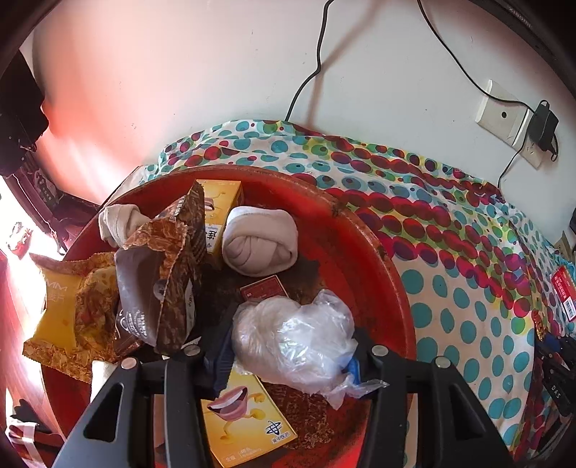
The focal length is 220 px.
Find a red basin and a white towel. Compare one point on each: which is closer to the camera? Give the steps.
Red basin: at (356, 269), depth ~ 17.6 cm
White towel: at (259, 239), depth ~ 15.4 cm
Comparison: 15.4 < 17.6
Answer: white towel
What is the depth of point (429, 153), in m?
0.282
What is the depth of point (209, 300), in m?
0.171
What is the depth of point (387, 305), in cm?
14.3
